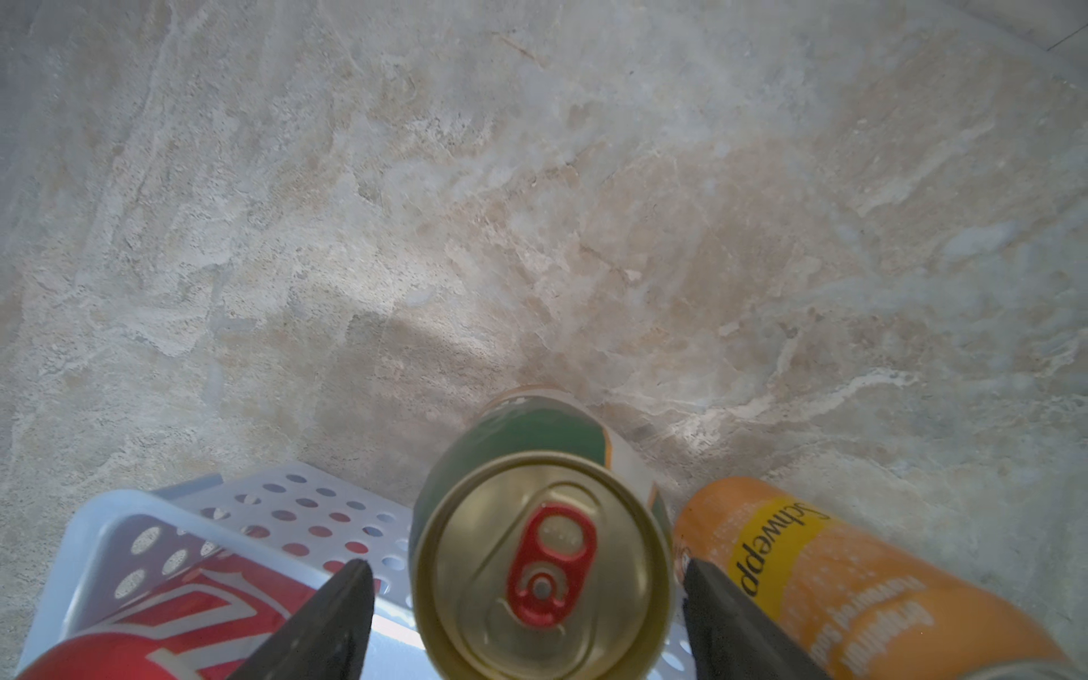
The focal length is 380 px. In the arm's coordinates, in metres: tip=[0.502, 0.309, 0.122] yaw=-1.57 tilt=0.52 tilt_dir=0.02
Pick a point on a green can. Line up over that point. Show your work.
Green can: pixel (542, 574)
Spot straight below the gripper: (529, 578)
Offset right in the image ≈ 0.003 m
Offset up in the image ≈ 0.009 m
Image right, in the arm's axes = (cos(yaw), sin(yaw)) = (cos(-1.57), sin(-1.57)) = (0.001, -1.000)
Image up, in the arm's axes = (-sin(yaw), cos(yaw)) = (1.000, 0.001)
Move = offset right × image right + offset up × image up = 0.003 × (0.001, -1.000) + 0.009 × (1.000, 0.001) = (0.009, -0.003) m
New position = tip + move = (0.502, 0.309) + (0.009, -0.003) = (0.511, 0.306) m
Distance to move = √(0.009² + (-0.003)²) = 0.009 m
Already lined up (within 0.02 m)? 0.009 < 0.02, so yes
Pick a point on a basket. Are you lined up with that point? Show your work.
Basket: pixel (311, 522)
Spot straight below the gripper: (529, 578)
Offset right in the image ≈ -0.081 m
Offset up in the image ≈ -0.004 m
Image right, in the arm's axes = (cos(yaw), sin(yaw)) = (cos(-1.57), sin(-1.57)) = (0.001, -1.000)
Image up, in the arm's axes = (-sin(yaw), cos(yaw)) = (1.000, 0.001)
Move = offset right × image right + offset up × image up = -0.081 × (0.001, -1.000) + (-0.004) × (1.000, 0.001) = (-0.004, 0.081) m
New position = tip + move = (0.502, 0.309) + (-0.004, 0.081) = (0.498, 0.390) m
Distance to move = √((-0.004)² + 0.081²) = 0.081 m
Lined up (within 0.02 m)? 0.081 ≥ 0.02, so no
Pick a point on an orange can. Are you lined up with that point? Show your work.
Orange can: pixel (885, 619)
Spot straight below the gripper: (529, 578)
Offset right in the image ≈ 0.086 m
Offset up in the image ≈ -0.006 m
Image right, in the arm's axes = (cos(yaw), sin(yaw)) = (cos(-1.57), sin(-1.57)) = (0.001, -1.000)
Image up, in the arm's axes = (-sin(yaw), cos(yaw)) = (1.000, 0.001)
Move = offset right × image right + offset up × image up = 0.086 × (0.001, -1.000) + (-0.006) × (1.000, 0.001) = (-0.006, -0.086) m
New position = tip + move = (0.502, 0.309) + (-0.006, -0.086) = (0.496, 0.223) m
Distance to move = √((-0.006)² + (-0.086)²) = 0.086 m
Lined up (within 0.02 m)? 0.086 ≥ 0.02, so no
